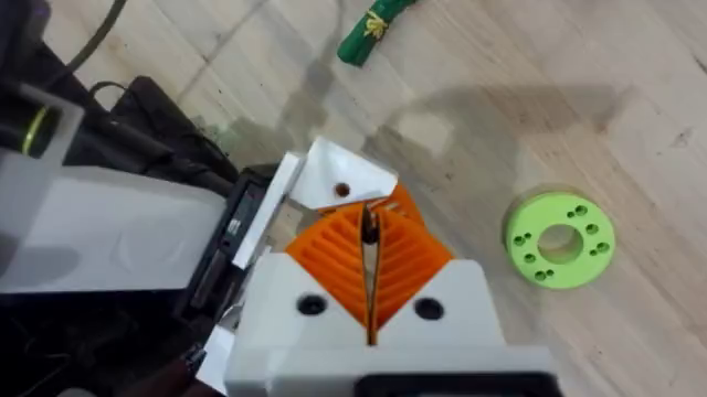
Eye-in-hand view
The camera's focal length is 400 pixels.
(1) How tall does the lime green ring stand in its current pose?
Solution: 2.1 cm
